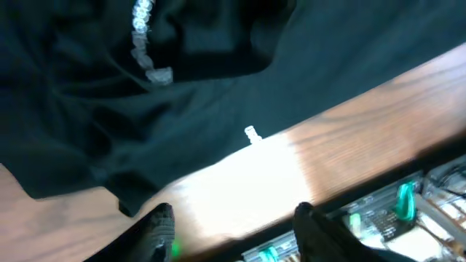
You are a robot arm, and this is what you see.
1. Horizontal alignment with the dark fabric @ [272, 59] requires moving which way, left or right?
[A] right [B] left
A
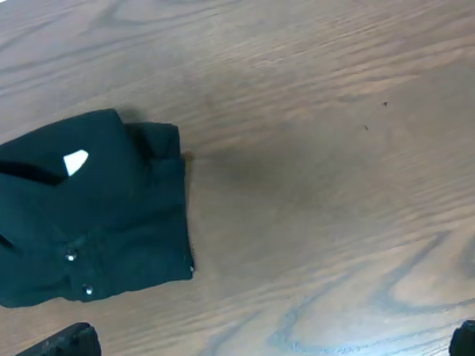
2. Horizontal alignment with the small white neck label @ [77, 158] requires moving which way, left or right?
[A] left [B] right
A
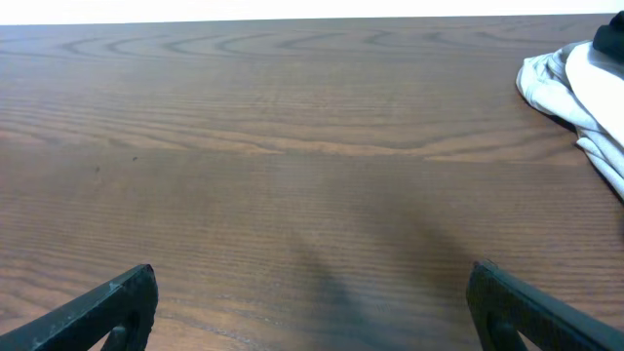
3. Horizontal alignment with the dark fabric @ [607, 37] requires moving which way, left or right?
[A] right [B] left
A
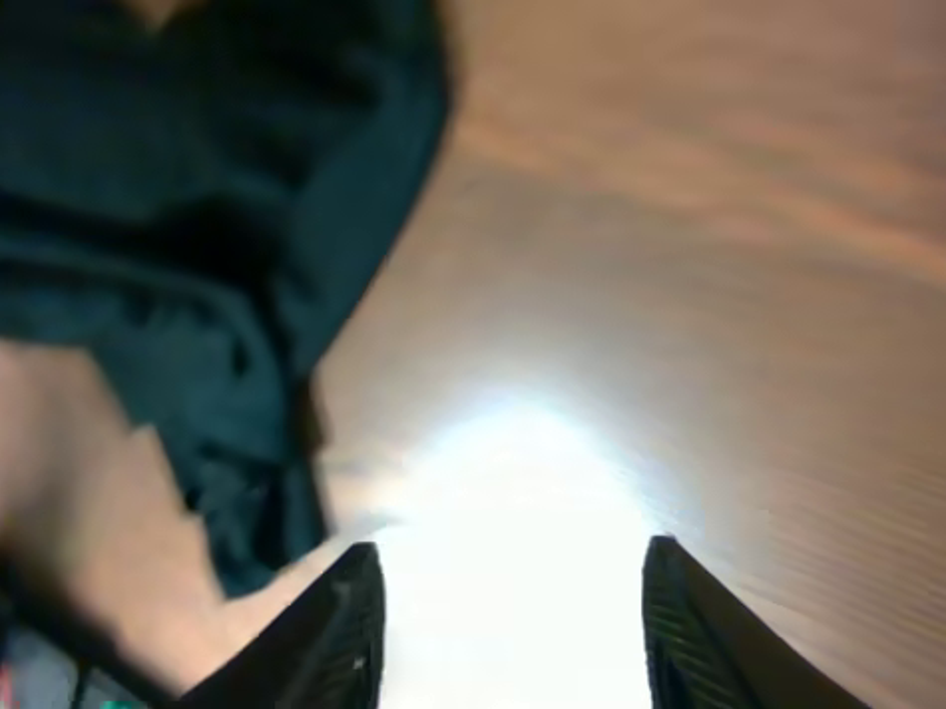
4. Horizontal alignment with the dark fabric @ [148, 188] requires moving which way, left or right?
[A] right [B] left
B
